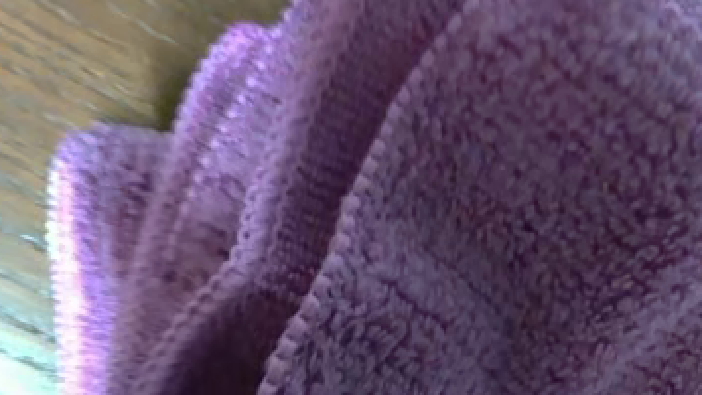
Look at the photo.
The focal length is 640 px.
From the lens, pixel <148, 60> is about 0.170m away.
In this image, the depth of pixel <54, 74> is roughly 0.165m.
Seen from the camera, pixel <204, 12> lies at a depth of 0.173m.
